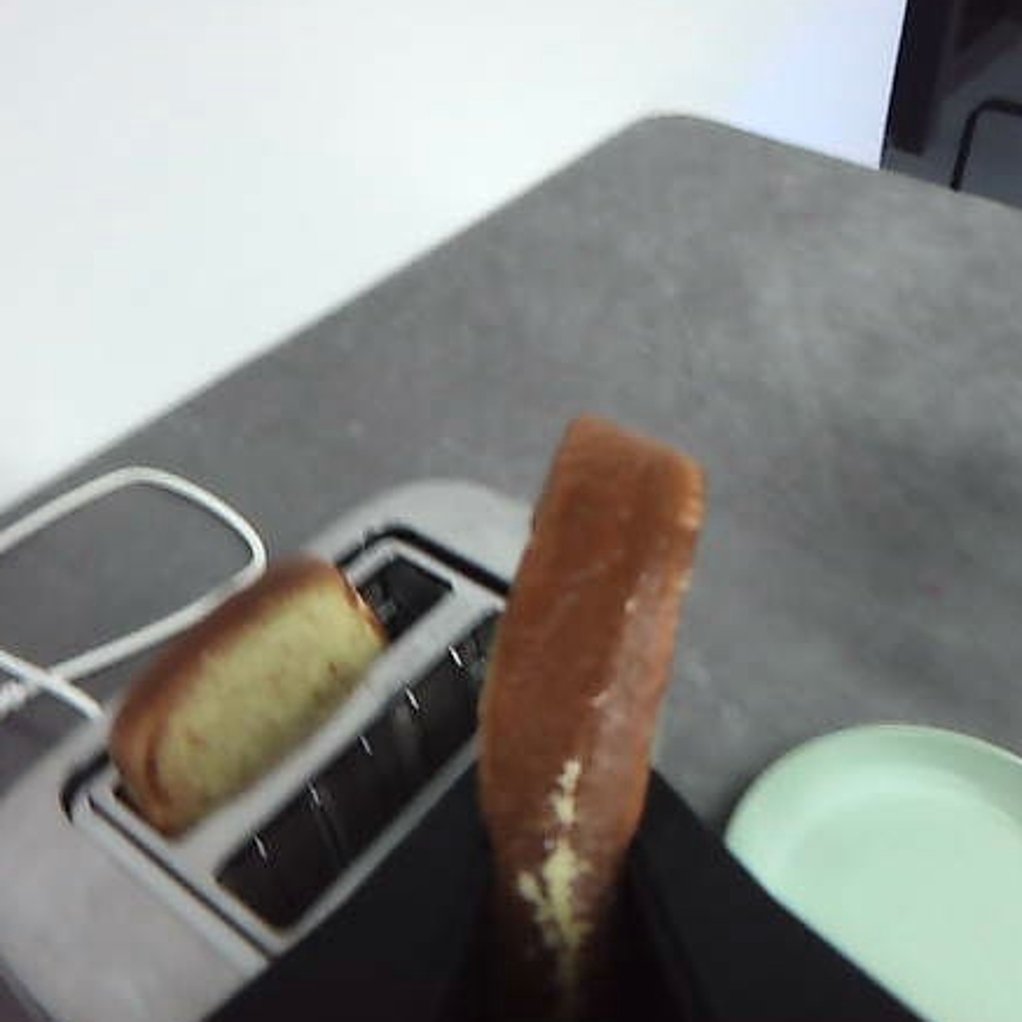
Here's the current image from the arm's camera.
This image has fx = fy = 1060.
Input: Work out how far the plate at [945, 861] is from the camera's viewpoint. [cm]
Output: 53.0
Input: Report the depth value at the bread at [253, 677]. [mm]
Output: 372
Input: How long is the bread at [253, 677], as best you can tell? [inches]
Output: 3.9
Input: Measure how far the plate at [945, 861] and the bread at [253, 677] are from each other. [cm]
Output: 35.8
